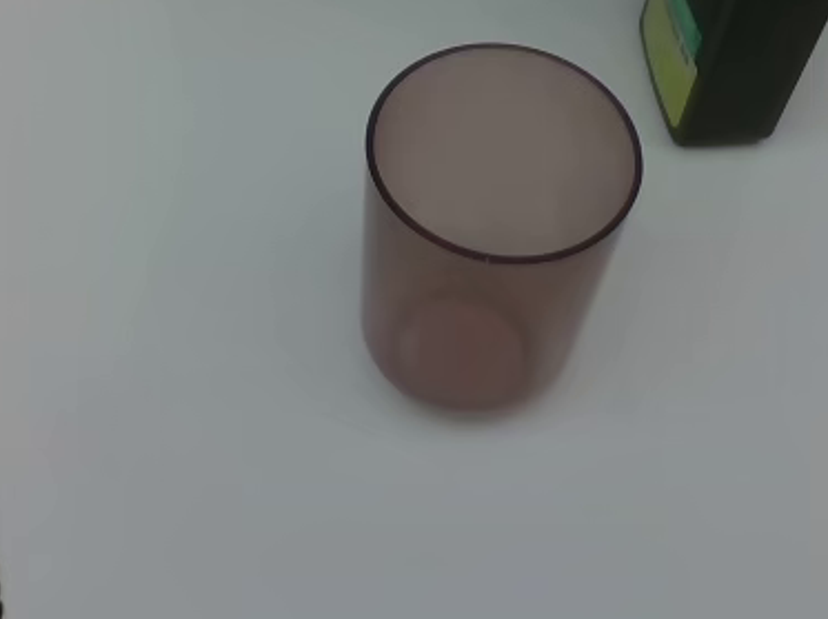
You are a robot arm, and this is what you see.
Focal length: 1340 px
the translucent mauve plastic cup side relative to gripper (left/right) ... Right.
